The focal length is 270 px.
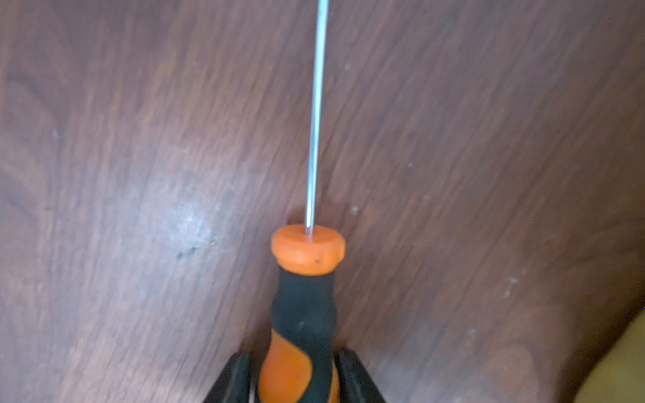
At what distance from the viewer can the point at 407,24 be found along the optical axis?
74 mm

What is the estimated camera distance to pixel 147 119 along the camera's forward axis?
71mm

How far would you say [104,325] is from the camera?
82 mm

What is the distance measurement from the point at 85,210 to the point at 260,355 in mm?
69

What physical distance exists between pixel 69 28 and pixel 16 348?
9.7cm

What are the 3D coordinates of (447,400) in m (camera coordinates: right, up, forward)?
(0.044, -0.067, 0.100)

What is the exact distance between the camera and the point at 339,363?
8.5 centimetres

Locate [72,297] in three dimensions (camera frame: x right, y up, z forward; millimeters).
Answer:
(-80, -29, 78)

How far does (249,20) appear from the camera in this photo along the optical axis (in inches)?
2.71

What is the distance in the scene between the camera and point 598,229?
91 mm

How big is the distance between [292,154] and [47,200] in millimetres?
72

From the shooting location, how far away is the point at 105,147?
2.79 inches

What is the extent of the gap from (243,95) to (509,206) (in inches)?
3.23

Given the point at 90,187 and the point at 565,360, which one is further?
the point at 565,360

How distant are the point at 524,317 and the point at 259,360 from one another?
0.09 m

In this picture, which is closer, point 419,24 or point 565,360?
point 419,24

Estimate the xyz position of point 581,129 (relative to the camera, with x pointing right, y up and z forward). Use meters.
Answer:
(0.071, 0.018, 0.084)

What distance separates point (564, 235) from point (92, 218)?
0.465ft

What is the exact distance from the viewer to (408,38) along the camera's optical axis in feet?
0.24

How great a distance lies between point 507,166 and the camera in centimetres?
8.4
